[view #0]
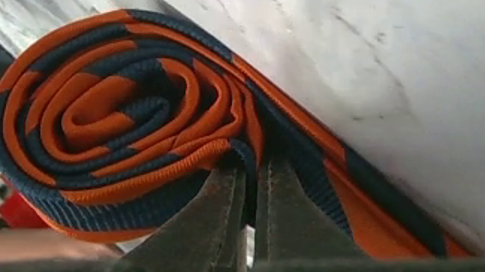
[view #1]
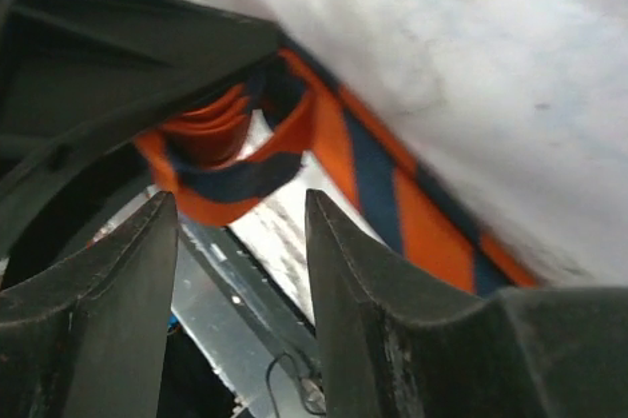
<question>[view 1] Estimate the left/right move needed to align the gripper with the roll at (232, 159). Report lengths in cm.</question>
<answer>Left 0.3 centimeters</answer>
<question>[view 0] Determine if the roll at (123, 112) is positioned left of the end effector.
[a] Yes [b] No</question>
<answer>a</answer>
